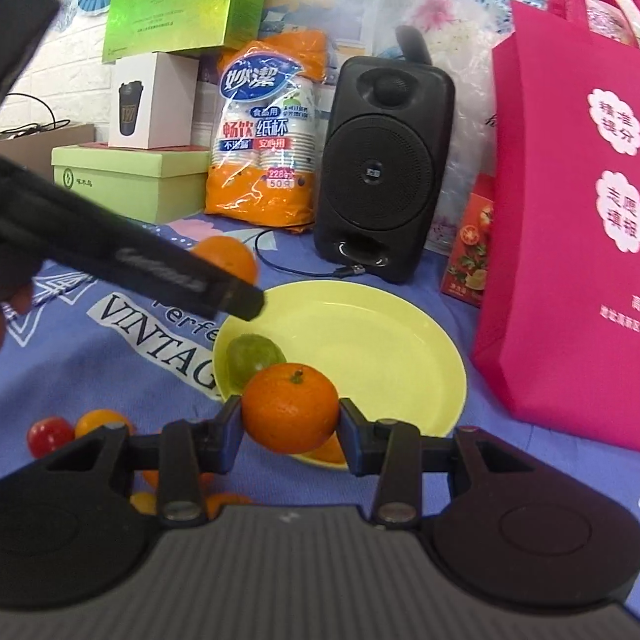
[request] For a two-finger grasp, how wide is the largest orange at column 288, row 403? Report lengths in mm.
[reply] 34 millimetres
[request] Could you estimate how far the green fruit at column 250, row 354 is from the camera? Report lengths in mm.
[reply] 230 millimetres
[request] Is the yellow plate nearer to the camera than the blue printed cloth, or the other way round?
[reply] The blue printed cloth
